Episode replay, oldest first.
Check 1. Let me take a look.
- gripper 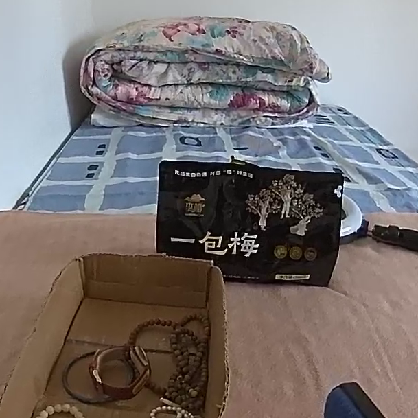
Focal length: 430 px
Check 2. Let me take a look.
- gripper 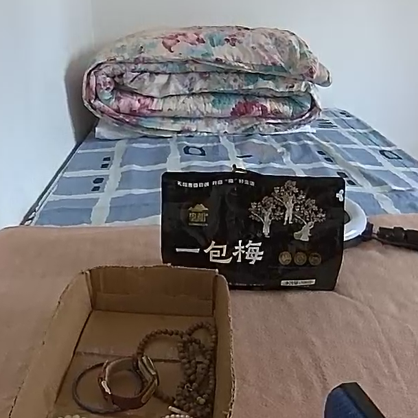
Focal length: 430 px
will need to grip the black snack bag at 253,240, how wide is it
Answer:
Approximately 15.0 centimeters.
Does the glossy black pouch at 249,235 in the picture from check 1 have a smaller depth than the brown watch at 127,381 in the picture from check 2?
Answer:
No.
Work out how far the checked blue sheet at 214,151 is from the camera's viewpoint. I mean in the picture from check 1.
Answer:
Approximately 100.2 centimeters.
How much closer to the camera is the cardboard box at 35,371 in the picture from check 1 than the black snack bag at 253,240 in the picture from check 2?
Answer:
14.5 centimeters.
